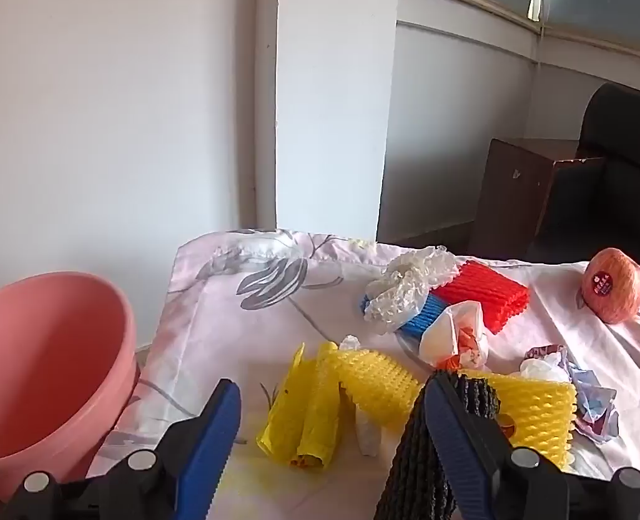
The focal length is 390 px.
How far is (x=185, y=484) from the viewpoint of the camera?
6.7 cm

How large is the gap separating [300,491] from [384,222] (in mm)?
1161

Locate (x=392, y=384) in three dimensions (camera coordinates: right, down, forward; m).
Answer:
(0.045, 0.077, 0.228)

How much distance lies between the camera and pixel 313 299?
1.174 ft

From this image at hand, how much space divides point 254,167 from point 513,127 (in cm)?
121.0

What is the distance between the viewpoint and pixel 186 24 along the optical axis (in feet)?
1.936

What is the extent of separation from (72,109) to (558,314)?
31.28 inches

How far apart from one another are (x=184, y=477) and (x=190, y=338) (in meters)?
0.238

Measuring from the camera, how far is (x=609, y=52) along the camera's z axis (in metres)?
0.986

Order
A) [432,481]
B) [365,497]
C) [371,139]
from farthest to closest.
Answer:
[371,139]
[365,497]
[432,481]

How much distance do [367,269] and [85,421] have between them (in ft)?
0.959

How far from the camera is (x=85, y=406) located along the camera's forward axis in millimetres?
190

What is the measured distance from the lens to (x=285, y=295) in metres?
0.361

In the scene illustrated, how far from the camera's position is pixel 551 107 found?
1335 millimetres

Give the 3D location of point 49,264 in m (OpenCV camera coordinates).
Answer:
(-0.551, -0.001, 0.645)

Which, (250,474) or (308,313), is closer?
(250,474)

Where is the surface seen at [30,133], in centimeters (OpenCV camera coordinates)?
(-51.9, -23.7, 51.9)

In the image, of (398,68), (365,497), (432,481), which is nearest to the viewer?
(432,481)

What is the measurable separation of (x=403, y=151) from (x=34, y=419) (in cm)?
118.3

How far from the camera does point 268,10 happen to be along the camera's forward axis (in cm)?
59.3

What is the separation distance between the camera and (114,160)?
64.2cm

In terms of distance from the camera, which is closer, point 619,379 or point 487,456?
point 487,456
